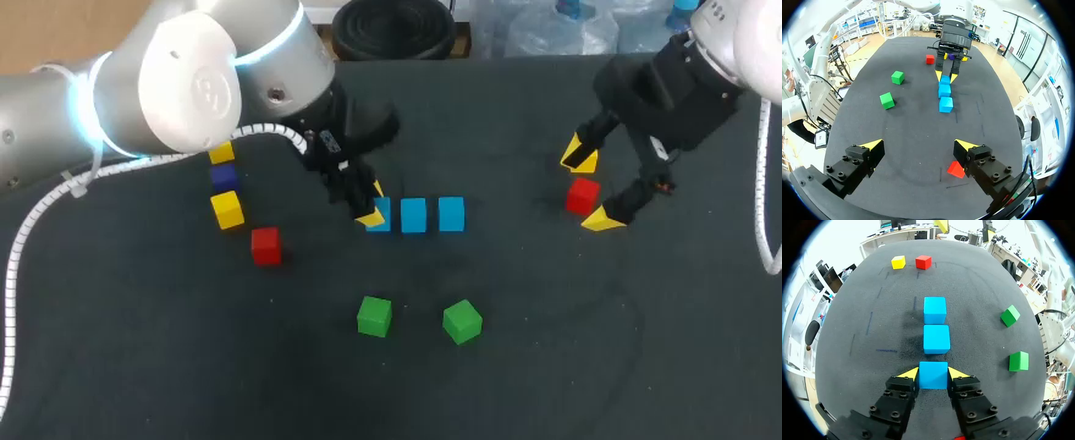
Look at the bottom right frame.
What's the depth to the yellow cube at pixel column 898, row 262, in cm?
Approximately 19.5 centimetres.
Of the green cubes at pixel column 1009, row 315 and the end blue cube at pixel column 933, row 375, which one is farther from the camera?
The green cubes, by depth.
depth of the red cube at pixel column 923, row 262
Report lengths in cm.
It's 19.1 centimetres away.
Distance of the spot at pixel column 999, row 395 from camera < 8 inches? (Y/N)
Y
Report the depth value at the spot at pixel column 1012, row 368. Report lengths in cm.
Roughly 11.4 centimetres.
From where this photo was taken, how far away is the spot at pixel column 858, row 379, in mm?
It's 107 millimetres away.
